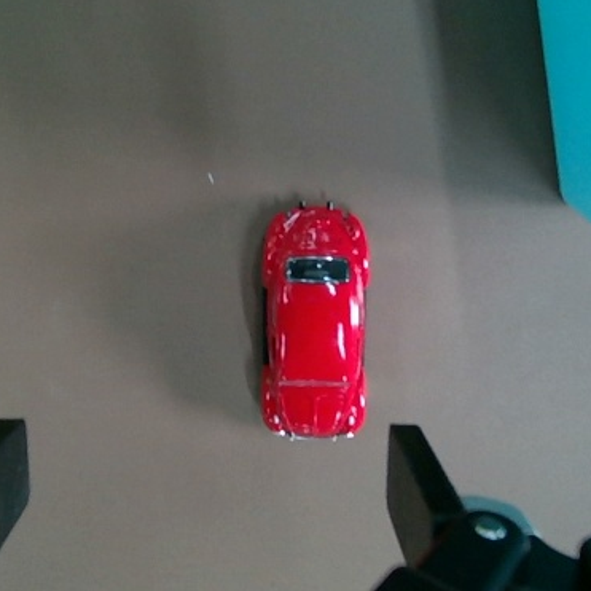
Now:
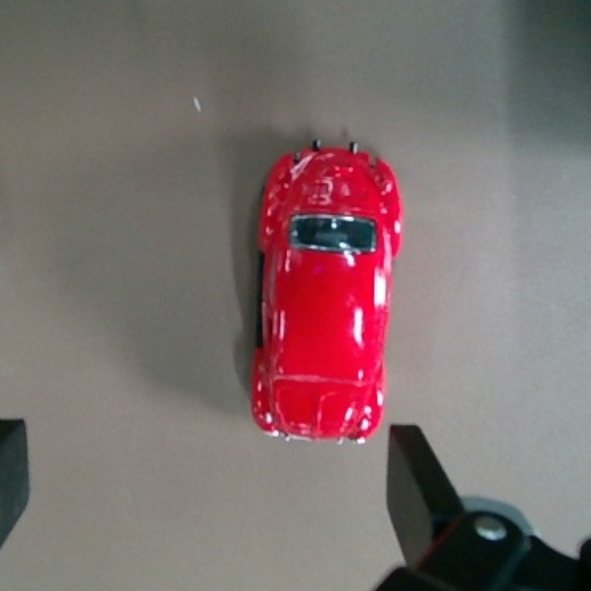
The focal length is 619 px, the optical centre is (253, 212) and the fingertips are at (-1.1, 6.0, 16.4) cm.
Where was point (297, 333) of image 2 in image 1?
[294, 349]
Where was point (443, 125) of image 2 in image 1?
[396, 185]
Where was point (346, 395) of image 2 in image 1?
[335, 397]
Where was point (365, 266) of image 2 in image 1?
[343, 295]
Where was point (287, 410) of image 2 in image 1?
[290, 412]
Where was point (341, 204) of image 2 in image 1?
[323, 248]
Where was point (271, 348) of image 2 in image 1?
[275, 362]
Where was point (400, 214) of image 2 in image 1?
[367, 253]
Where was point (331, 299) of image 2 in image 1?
[319, 321]
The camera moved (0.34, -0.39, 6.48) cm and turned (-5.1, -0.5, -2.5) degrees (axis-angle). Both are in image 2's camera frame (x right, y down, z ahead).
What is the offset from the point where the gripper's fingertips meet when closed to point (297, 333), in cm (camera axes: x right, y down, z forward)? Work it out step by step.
Same point in image 1: (294, 349)
Lens distortion: small
With the camera's turn undone = (294, 349) rotated by (5.1, 0.5, 2.5) degrees = (294, 294)
Shift in y = 294 − 333 = -39 px
Pixels from centre = 294 − 212 = 82 px
Depth = (focal length × move down − pixels from centre × move ahead) / shift = (619 × (-0.39) − 82 × 6.48) / (-39) = (-241.41 − 531.36) / (-39) = -772.77 / (-39) = 19.8 cm
Right of the camera = (x − centre x) × depth / focal length = (297 − 253) × 19.8 / 619 = 1.4 cm
Down from the camera = (y − centre y) × depth / focal length = (333 − 212) × 19.8 / 619 = 3.9 cm
From the fingertips = (right, down, depth) − fingertips = (1.4, 3.9, 19.8) − (-1.1, 6.0, 16.4) = (2.5, -2.1, 3.4) cm
Is that point where the fingertips would close? no
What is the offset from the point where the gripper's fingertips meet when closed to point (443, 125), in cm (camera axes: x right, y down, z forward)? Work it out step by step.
Same point in image 1: (396, 185)
Lens distortion: small
With the camera's turn undone = (396, 185) rotated by (5.1, 0.5, 2.5) degrees = (405, 136)
Shift in x = 405 − 443 = -38 px
Pixels from centre = 405 − 253 = 152 px
Depth = (focal length × move right − pixels from centre × move ahead) / shift = (619 × 0.34 − 152 × 6.48) / (-38) = (210.46 − 984.96) / (-38) = -774.5 / (-38) = 20.4 cm
Right of the camera = (x − centre x) × depth / focal length = (443 − 253) × 20.4 / 619 = 6.3 cm
Down from the camera = (y − centre y) × depth / focal length = (125 − 212) × 20.4 / 619 = -2.9 cm
From the fingertips = (right, down, depth) − fingertips = (6.3, -2.9, 20.4) − (-1.1, 6.0, 16.4) = (7.4, -8.9, 4.0) cm
Is that point where the fingertips would close? no
